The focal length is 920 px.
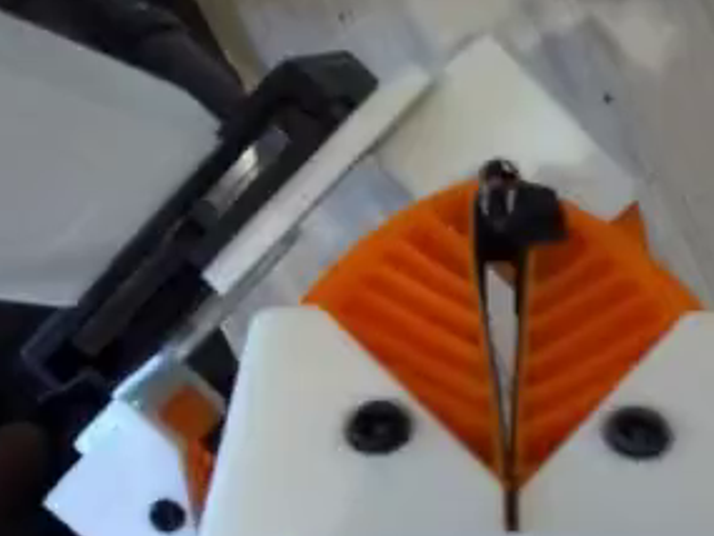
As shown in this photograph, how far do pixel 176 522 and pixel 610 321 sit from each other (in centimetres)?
14.6

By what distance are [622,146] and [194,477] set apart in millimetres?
227

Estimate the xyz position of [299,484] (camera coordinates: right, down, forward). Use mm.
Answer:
(-7, 28, 123)

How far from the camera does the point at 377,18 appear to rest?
0.40 metres

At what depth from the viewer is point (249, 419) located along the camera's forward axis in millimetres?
134

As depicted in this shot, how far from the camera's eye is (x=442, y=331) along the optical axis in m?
0.15

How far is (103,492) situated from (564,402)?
154mm

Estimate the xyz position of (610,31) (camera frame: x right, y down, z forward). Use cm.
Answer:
(10.5, -9.9, 36.6)

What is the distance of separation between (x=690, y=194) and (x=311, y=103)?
0.690 ft

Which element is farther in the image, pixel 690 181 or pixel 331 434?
pixel 690 181

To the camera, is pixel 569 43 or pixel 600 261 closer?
pixel 600 261

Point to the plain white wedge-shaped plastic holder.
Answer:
(492,108)

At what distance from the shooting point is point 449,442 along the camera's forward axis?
0.12 m

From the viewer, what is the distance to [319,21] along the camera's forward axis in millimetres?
406

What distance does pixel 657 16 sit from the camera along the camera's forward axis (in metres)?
0.36

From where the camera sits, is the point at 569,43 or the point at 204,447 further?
the point at 569,43

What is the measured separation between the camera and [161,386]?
249mm

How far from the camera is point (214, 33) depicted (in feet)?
1.40

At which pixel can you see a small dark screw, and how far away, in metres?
(512, 221), 0.165 metres
